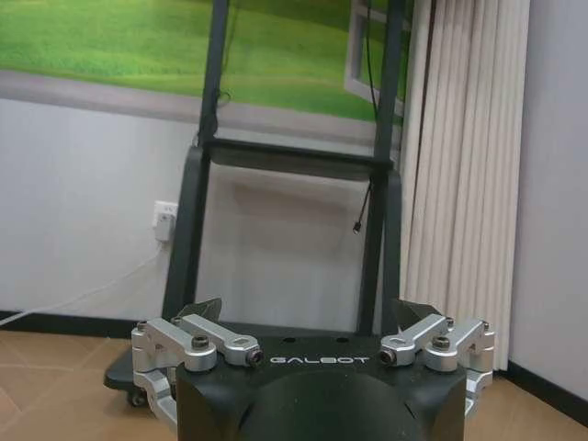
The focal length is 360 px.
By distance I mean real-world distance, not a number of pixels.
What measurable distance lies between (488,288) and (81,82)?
1.396 m

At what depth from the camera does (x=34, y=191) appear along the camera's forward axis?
42.64 inches

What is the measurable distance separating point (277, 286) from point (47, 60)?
39.03 inches

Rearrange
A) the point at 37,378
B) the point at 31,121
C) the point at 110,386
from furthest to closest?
the point at 31,121 → the point at 37,378 → the point at 110,386

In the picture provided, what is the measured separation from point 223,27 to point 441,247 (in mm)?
908

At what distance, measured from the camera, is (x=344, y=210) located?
1201 millimetres

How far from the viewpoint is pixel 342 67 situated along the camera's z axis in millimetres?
1196

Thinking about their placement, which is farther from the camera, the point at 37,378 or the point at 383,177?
the point at 383,177

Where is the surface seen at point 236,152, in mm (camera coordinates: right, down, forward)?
(-131, -178, 896)

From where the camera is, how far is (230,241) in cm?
115.5

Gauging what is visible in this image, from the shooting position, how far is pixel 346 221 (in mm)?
1201

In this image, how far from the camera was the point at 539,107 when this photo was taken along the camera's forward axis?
109.2 cm

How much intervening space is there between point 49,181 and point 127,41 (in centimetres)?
49.4

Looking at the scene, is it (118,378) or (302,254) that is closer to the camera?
(118,378)

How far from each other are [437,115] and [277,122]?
1.619ft

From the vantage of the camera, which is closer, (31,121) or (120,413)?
(120,413)

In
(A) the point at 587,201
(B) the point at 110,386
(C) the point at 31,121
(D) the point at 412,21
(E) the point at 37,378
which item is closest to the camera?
(B) the point at 110,386

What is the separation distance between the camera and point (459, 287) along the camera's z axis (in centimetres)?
108.1

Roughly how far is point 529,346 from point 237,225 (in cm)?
94.9

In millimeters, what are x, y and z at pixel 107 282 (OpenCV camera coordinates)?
(-564, 182, 1110)

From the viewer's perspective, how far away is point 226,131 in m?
1.150

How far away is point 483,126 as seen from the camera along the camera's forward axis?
1.095m

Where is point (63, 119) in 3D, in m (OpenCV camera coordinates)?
(-0.689, -0.318, 1.092)
